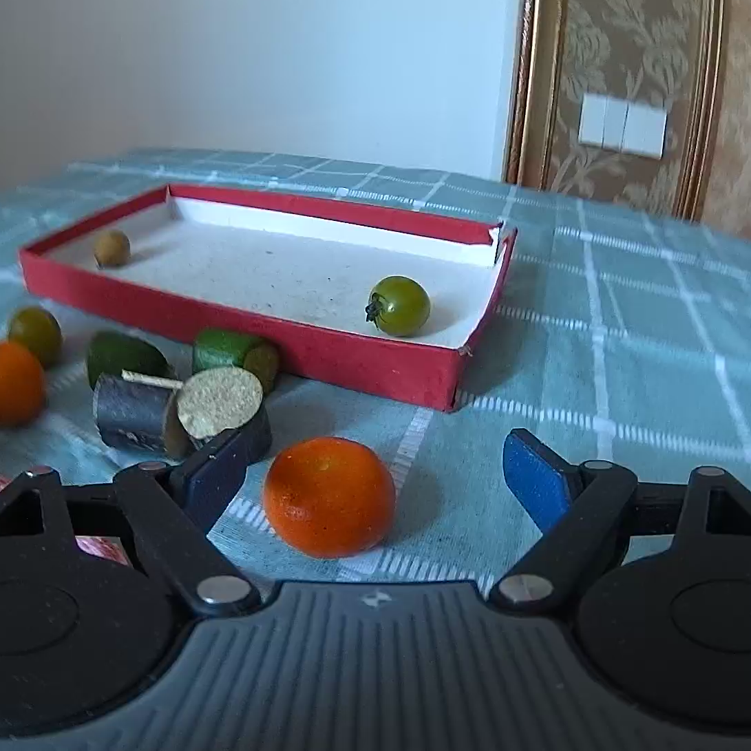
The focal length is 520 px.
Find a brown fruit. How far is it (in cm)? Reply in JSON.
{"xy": [111, 246], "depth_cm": 35.0}
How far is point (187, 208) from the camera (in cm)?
46.1
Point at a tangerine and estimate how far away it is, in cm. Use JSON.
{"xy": [329, 494], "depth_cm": 15.7}
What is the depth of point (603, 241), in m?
0.49
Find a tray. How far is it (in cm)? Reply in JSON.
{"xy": [279, 268], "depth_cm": 37.5}
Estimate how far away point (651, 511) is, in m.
0.08
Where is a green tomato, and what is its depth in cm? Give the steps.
Pixel: (398, 308)
Endpoints: (370, 296), (429, 316)
Size in pixels = sqrt((429 - 370)**2 + (316 - 296)**2) = 62 px
Actual size ~ 3.5 cm
Distance from the camera = focal length * actual size / size in pixels = 520 * 3.5 / 62 = 29.4 cm
